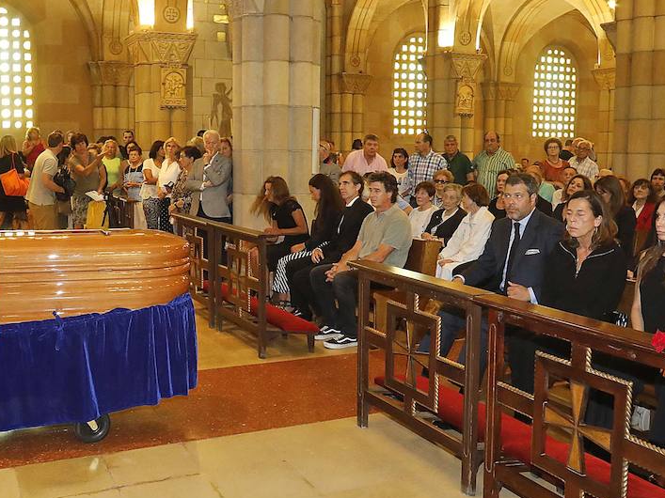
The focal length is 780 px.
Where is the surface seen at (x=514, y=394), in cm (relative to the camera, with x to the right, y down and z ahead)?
(77, 62, 336)

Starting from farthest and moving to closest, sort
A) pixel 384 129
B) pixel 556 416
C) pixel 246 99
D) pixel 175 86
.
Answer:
pixel 384 129, pixel 175 86, pixel 246 99, pixel 556 416

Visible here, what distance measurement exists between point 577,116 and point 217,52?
13911 mm

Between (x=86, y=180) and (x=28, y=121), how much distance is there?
9582 millimetres

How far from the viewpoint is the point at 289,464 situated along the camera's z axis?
13.0 ft

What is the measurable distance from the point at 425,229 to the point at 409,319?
3913 millimetres

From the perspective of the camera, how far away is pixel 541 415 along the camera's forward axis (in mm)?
3190

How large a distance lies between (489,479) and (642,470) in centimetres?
92

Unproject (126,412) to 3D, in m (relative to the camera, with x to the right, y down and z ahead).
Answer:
(-1.25, 0.99, 4.67)

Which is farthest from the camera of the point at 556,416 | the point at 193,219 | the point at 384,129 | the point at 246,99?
the point at 384,129

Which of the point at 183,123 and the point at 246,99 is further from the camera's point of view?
the point at 183,123

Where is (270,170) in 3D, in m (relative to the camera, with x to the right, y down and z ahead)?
(-0.70, -0.87, 8.66)

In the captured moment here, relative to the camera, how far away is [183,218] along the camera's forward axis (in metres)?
7.24

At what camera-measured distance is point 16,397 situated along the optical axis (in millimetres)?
3931

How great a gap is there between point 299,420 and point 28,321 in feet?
5.43

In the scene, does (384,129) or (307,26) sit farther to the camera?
(384,129)

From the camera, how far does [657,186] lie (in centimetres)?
856

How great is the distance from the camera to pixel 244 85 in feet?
28.2

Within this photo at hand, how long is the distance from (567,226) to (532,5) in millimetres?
18678

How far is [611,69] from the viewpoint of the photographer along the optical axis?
20.7 meters

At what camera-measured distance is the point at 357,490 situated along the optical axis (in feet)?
12.1

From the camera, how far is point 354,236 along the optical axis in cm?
673

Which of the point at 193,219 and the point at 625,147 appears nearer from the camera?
the point at 193,219
